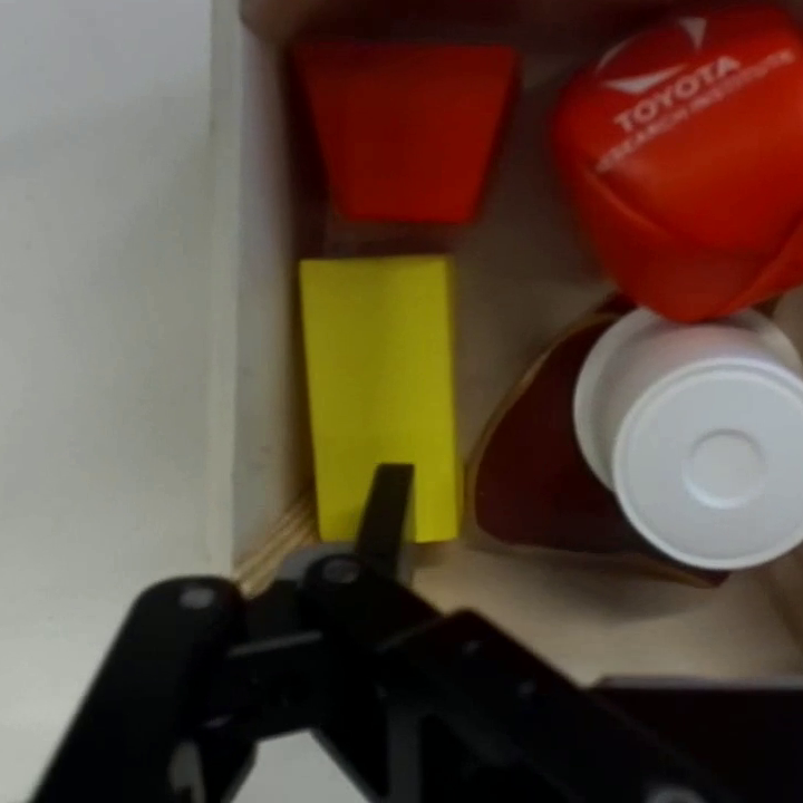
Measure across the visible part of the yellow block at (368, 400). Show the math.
Physical size ≈ 3.0 cm
Edge pixels: (307, 404), (455, 396)
Apparent size = √((455 - 307)² + (404 - 396)²) = 148 px
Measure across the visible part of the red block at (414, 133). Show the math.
Physical size ≈ 3.4 cm
Edge pixels: (313, 131), (501, 136)
Apparent size = √((501 - 313)² + (136 - 131)²) = 188 px
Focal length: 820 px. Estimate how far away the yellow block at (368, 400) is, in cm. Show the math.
Distance from the camera = focal length × physical size / apparent size = 820 × 3.0 / 148 = 16.6 cm
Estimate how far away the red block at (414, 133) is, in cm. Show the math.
Distance from the camera = focal length × physical size / apparent size = 820 × 3.4 / 188 = 14.8 cm
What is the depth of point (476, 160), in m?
0.15
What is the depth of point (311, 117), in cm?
16.5
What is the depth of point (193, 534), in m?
0.21
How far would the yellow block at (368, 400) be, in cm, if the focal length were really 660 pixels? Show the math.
Distance from the camera = focal length × physical size / apparent size = 660 × 3.0 / 148 = 13.4 cm
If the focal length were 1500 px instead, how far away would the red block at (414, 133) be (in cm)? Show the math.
Distance from the camera = focal length × physical size / apparent size = 1500 × 3.4 / 188 = 27.1 cm
